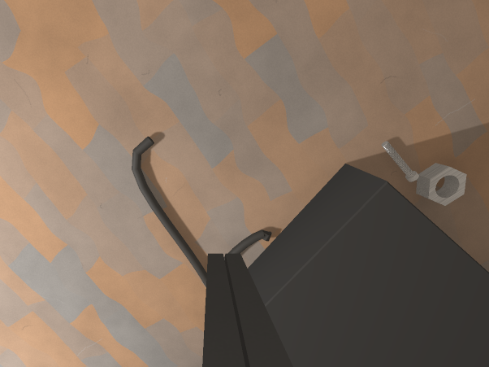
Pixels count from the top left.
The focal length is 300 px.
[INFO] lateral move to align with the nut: right: 175 mm
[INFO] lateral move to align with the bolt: right: 135 mm
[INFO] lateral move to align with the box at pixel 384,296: right: 110 mm
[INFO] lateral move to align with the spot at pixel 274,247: right: 47 mm
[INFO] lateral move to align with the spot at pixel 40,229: left: 136 mm
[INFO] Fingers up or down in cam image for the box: down
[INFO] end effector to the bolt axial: 101 mm
